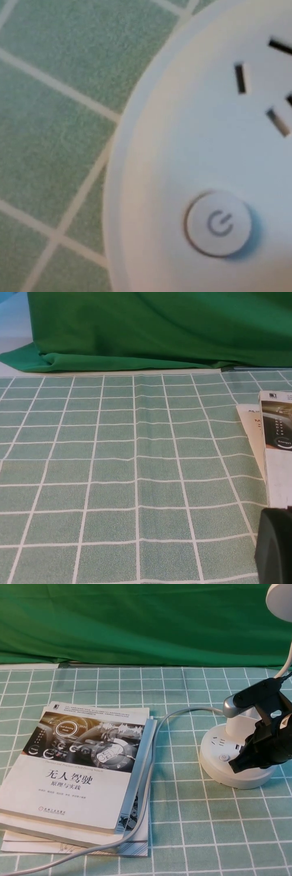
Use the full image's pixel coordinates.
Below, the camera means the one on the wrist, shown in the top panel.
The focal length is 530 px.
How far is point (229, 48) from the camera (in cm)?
12.3
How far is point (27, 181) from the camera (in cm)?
14.8
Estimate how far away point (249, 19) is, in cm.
12.4
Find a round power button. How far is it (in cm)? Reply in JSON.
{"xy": [220, 224], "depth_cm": 11.6}
